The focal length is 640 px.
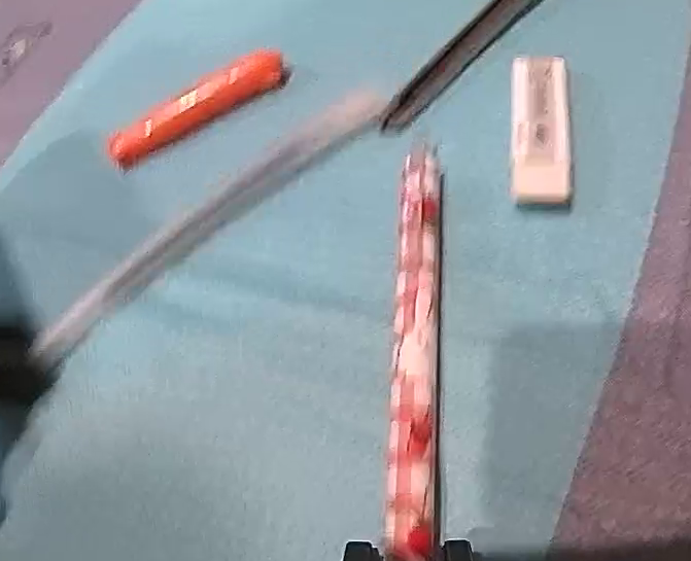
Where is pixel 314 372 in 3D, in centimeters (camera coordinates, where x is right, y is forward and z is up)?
(-0.7, 15.1, -2.2)

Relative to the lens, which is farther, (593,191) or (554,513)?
(593,191)

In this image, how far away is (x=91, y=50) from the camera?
0.28 m

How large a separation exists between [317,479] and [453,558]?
0.140 feet

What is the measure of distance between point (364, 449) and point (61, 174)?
16.6 centimetres

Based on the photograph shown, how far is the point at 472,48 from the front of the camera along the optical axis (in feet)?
0.65

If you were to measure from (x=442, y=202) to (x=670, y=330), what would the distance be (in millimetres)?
69

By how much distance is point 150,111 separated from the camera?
213mm

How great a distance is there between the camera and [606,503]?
0.384 ft

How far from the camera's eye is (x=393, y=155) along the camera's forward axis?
0.603 feet

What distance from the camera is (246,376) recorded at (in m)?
0.16

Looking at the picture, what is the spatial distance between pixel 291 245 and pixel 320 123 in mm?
49

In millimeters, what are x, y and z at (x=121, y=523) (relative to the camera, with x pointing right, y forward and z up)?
(-58, 143, -58)

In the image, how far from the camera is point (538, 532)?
0.12 meters

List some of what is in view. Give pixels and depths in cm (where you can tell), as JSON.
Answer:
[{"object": "pink patterned pencil", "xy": [418, 332], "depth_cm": 14.4}, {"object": "clear pen", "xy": [207, 209]}]

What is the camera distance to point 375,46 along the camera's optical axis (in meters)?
0.22

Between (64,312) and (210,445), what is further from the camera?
(64,312)
